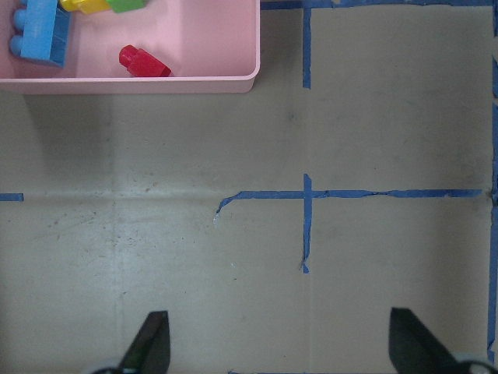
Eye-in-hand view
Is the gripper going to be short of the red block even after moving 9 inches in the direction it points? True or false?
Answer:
True.
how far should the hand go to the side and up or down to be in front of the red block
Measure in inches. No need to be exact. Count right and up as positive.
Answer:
(-6, 7)
